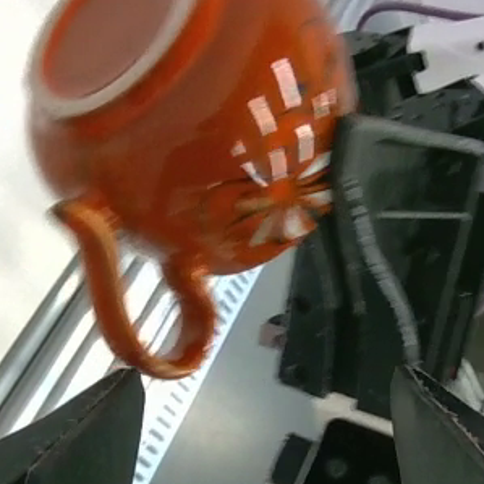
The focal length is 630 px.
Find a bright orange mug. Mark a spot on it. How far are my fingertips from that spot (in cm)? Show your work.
Where the fingertips would meet: at (264, 383), depth ≈ 14.9 cm
Bright orange mug: at (193, 83), depth ≈ 12.8 cm
Ahead = object depth - fingertip depth = 12.8 - 14.9 = -2.1 cm
Right of the fingertips ≈ -1.5 cm
Down from the fingertips ≈ -6.3 cm
Straight-line distance = √(ahead² + right² + down²) = √((-2.1)² + (-1.5)² + (-6.3)²) = 6.8 cm
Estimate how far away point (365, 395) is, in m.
0.227
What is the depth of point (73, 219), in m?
0.135
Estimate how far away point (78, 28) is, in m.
0.145
